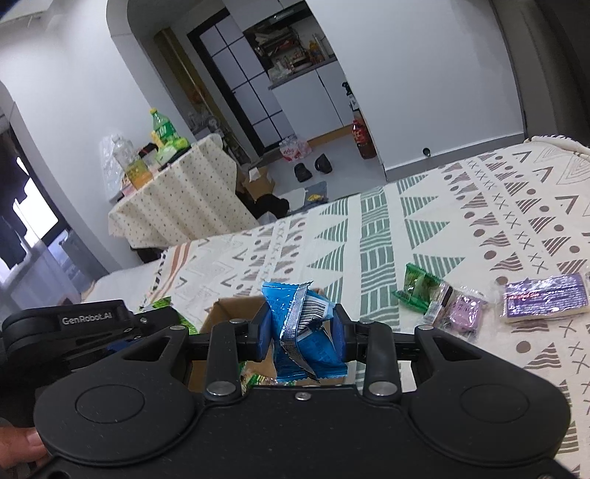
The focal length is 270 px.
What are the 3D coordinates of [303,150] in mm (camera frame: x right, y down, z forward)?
(10, -873, 2523)

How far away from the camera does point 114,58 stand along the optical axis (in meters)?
1.188

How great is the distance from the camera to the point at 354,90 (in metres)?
1.241

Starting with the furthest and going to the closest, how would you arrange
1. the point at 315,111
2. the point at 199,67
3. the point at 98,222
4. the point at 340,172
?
the point at 199,67, the point at 315,111, the point at 340,172, the point at 98,222

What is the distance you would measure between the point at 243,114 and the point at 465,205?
128.38 inches

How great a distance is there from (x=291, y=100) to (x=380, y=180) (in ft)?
4.761

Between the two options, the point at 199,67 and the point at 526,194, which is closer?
the point at 526,194

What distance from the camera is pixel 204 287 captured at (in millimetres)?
615

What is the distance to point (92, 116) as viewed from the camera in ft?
4.563

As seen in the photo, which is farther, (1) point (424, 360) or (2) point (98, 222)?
(2) point (98, 222)

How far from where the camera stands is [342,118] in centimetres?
247.5

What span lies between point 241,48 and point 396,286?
3292mm

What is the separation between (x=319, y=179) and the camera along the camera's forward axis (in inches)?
78.59

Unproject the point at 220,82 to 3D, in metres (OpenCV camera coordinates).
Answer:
(-1.003, -1.955, 2.841)

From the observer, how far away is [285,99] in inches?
96.11

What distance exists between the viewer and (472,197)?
39.6 cm

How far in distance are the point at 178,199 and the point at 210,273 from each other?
0.382 meters

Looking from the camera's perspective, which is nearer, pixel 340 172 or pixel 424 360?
pixel 424 360

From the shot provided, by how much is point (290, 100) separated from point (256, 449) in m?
2.791

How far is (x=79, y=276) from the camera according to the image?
1957mm

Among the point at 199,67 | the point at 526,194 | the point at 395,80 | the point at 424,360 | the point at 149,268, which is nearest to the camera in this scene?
the point at 424,360

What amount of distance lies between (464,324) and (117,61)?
2128 millimetres

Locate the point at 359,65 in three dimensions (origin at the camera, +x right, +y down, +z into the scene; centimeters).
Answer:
(28.3, -88.6, 114.6)
